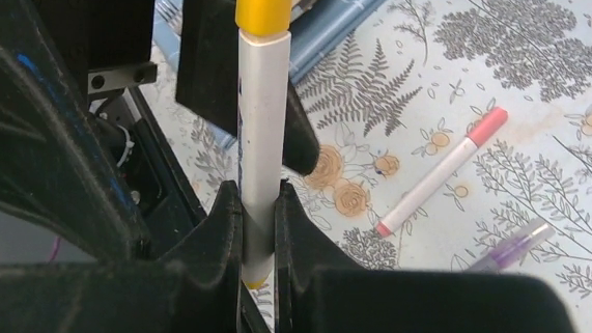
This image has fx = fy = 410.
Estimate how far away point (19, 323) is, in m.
0.032
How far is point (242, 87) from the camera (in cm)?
10.0
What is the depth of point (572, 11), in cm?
29.4
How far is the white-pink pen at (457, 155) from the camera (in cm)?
29.1
